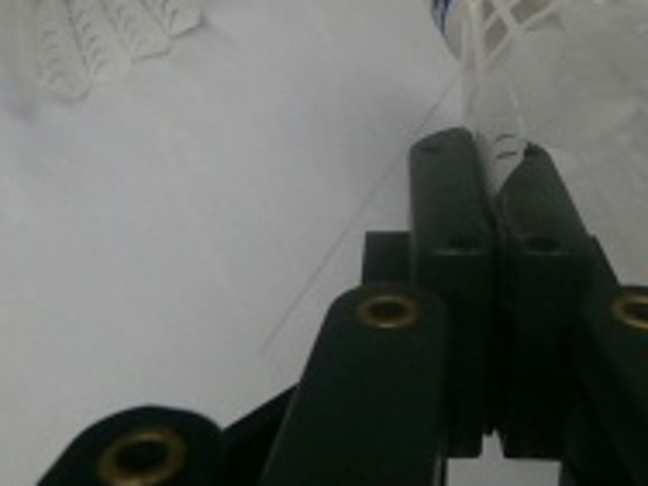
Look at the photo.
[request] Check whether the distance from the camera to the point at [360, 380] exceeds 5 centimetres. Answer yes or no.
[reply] Yes.
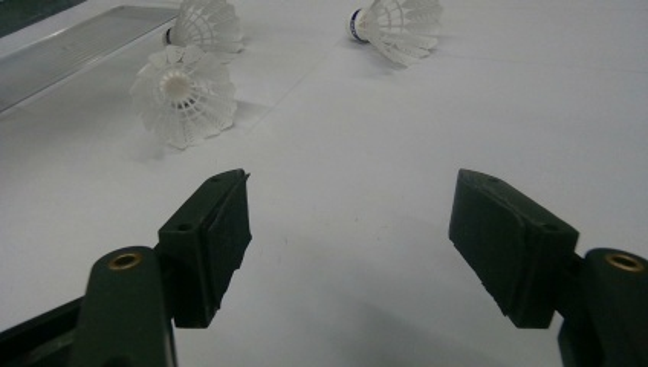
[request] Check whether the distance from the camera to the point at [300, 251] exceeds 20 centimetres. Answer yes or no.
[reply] No.
